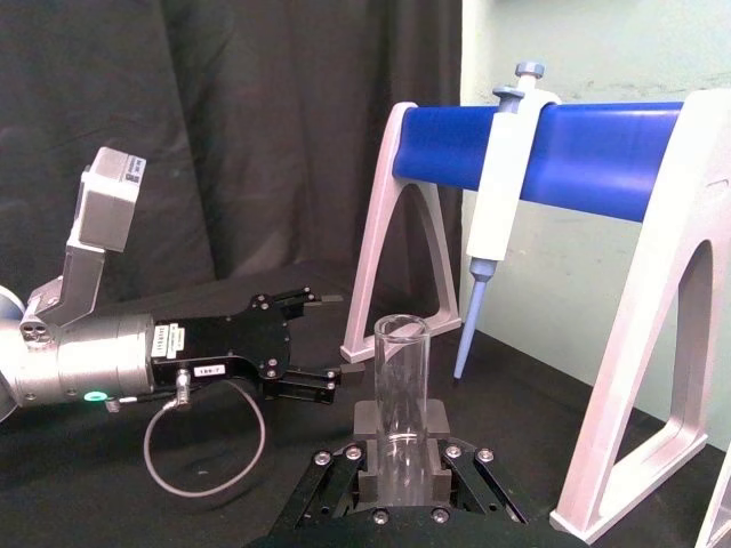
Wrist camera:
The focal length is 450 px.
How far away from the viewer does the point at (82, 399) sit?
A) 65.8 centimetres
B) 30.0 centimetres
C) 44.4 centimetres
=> B
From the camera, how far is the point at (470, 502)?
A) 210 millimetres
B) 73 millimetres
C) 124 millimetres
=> C
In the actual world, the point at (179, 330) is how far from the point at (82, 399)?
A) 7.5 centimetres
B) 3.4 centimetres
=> A
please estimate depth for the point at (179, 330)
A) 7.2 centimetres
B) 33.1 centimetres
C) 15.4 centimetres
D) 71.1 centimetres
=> B
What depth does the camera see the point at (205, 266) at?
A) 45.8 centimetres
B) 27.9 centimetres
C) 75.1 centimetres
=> C
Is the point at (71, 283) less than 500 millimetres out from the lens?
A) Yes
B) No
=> A
